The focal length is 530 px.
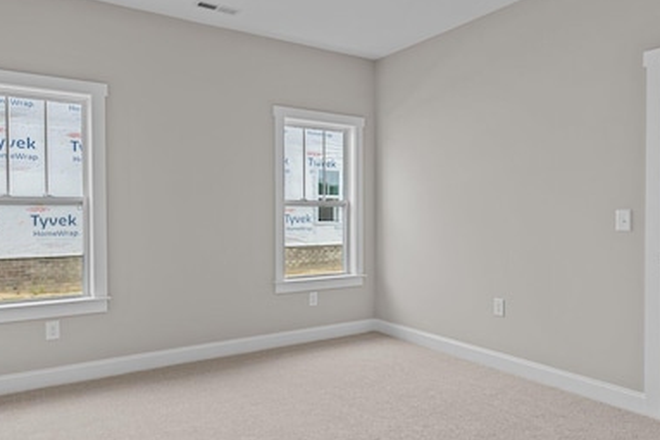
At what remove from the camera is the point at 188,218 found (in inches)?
165

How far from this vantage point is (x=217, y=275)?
171 inches

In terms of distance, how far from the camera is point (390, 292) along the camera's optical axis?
510 centimetres

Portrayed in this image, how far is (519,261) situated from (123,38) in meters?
3.33

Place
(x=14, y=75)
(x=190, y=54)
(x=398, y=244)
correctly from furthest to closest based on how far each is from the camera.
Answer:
(x=398, y=244)
(x=190, y=54)
(x=14, y=75)

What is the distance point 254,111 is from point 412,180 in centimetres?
154

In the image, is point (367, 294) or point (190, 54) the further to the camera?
point (367, 294)

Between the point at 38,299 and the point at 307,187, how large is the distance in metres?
2.36

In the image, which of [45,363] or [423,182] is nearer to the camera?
[45,363]

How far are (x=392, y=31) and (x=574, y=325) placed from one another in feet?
8.83

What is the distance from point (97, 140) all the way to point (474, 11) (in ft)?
9.63

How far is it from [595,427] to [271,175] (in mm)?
3021

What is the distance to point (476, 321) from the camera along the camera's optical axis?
13.8 feet

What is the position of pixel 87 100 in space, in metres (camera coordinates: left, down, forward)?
(1.72, -0.84, 3.76)

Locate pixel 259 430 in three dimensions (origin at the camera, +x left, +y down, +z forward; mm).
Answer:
(384, 1146, 2891)

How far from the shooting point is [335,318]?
5019mm

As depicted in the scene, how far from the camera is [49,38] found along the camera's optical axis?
360cm

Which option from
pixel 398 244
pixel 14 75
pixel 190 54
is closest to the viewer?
pixel 14 75

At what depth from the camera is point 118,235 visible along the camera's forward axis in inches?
152

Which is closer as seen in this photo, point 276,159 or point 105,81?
point 105,81

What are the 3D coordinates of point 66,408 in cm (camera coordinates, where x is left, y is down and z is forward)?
(160, 114, 322)

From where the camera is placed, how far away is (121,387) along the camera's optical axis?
359cm

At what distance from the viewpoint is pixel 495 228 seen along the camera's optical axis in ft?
13.2
